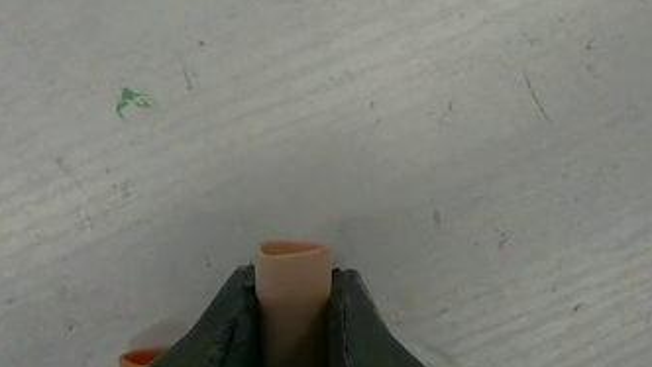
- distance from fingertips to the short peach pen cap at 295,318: 2.2 centimeters
